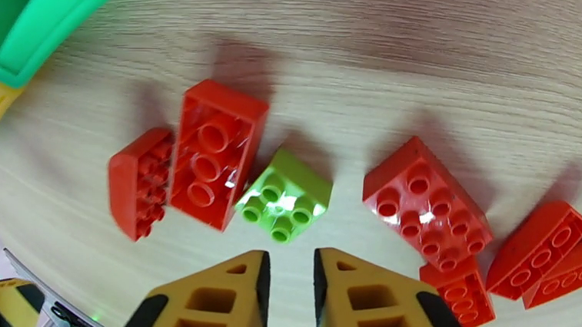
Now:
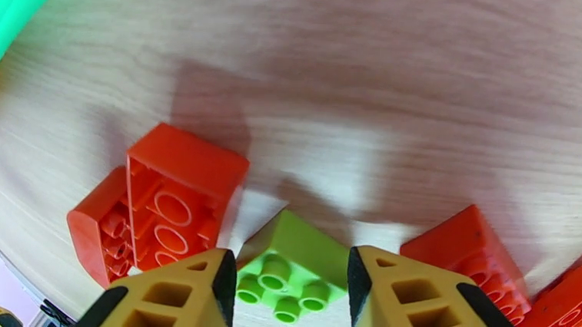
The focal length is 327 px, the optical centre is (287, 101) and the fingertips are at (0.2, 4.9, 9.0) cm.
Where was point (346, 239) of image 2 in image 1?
[324, 168]
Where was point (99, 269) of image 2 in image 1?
[129, 214]
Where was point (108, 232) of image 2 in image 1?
[143, 172]
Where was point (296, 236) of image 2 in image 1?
[289, 162]
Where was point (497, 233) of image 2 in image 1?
[443, 165]
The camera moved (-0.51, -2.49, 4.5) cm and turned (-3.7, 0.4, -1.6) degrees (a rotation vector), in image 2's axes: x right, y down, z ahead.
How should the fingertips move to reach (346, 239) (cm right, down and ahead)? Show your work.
Same point in image 1: (324, 168)
Lens distortion: too large to triangulate
Depth ~ 10.3 cm
Right of the camera ~ 2.0 cm
Down from the camera ~ 4.7 cm
Offset = (right, down, depth) - fingertips = (2.0, 4.7, 10.3) - (0.2, 4.9, 9.0) = (1.8, -0.2, 1.3) cm
Is that point where the fingertips would close? maybe
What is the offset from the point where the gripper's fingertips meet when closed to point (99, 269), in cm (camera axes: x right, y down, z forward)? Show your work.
Same point in image 1: (129, 214)
Lens distortion: too large to triangulate
Depth ~ 10.6 cm
Right of the camera ~ -8.1 cm
Down from the camera ~ 7.2 cm
Offset = (right, down, depth) - fingertips = (-8.1, 7.2, 10.6) - (0.2, 4.9, 9.0) = (-8.3, 2.3, 1.6) cm
Is that point where the fingertips would close? no
